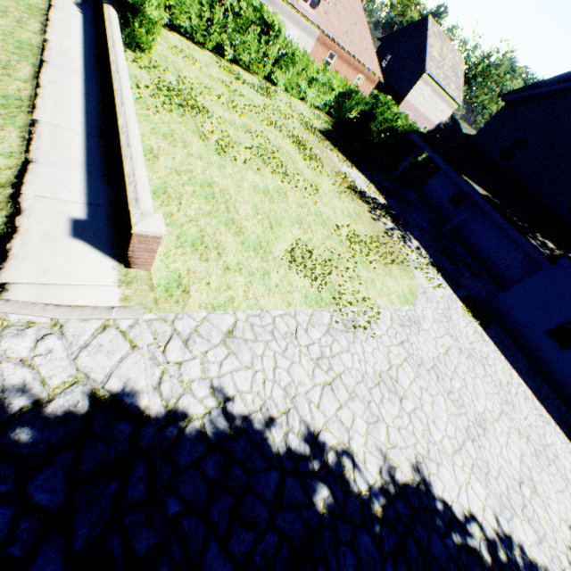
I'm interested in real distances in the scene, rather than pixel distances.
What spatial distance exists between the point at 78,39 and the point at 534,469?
56.0ft

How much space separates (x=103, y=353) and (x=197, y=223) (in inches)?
135

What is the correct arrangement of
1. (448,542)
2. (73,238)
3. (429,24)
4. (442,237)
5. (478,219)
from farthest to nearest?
(429,24) > (478,219) > (442,237) > (448,542) > (73,238)

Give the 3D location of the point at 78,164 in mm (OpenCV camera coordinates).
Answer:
(-3877, -2259, 5336)

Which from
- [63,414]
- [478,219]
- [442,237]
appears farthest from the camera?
[478,219]

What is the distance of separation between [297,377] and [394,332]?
3826mm

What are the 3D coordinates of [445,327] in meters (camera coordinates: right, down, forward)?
(5.37, 1.42, 9.58)

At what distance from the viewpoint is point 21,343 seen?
328 cm

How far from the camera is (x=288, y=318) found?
19.4ft

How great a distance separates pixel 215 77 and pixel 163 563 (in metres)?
16.1

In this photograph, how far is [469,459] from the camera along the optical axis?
616 cm

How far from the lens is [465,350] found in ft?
30.6

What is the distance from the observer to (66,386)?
3.26 meters

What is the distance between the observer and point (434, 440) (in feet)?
19.6

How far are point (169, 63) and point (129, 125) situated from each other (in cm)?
787

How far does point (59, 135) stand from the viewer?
5.55 metres

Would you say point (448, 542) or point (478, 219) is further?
point (478, 219)

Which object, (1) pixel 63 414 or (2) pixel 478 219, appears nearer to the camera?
(1) pixel 63 414

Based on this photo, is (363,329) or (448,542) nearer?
(448,542)

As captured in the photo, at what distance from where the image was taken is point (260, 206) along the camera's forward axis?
8102mm

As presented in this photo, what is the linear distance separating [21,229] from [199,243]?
8.84 ft

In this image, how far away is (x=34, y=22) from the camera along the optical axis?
298 inches

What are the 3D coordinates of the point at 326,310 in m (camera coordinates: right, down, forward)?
(0.98, 0.58, 6.76)
